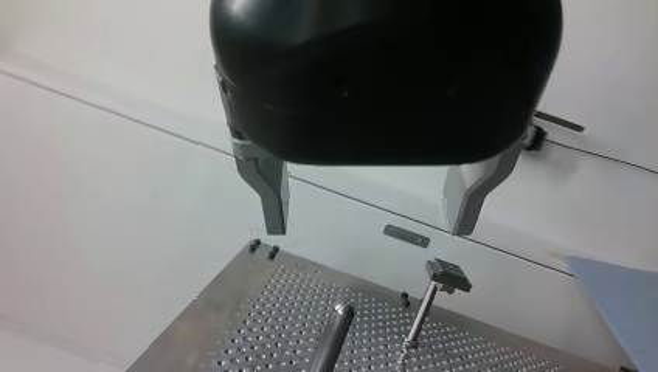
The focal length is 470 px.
Query: Please tell me the depth of the T-headed post at (446,275) as seen from the camera. (in cm) Digits only.
Result: 51
Query: Need depth of the round-topped post at (339,315) from the camera. (in cm) Digits only.
Result: 24
Query: What's the range from the camera to the spot at pixel (238,228) in cm? Digits only.
Result: 123
